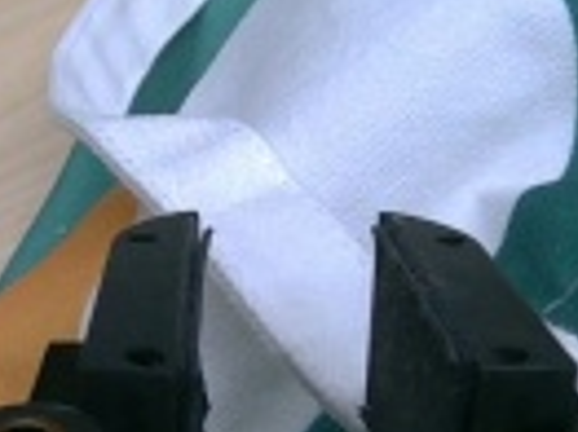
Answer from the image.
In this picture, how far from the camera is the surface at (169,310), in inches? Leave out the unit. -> 3.6
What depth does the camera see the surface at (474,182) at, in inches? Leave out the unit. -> 6.7
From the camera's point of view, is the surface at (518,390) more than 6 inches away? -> no
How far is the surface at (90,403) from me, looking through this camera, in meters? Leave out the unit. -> 0.080
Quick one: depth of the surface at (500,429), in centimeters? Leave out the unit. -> 8.1
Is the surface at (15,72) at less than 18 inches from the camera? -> yes
